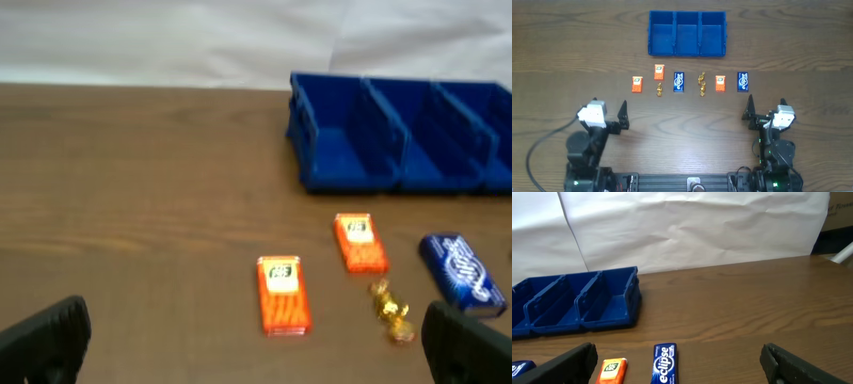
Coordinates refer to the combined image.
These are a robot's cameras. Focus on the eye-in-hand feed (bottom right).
In gripper coordinates, how is the blue pack @ [664, 362] offset from the fingertips? No need to be exact.
3 cm left, 15 cm down, 11 cm forward
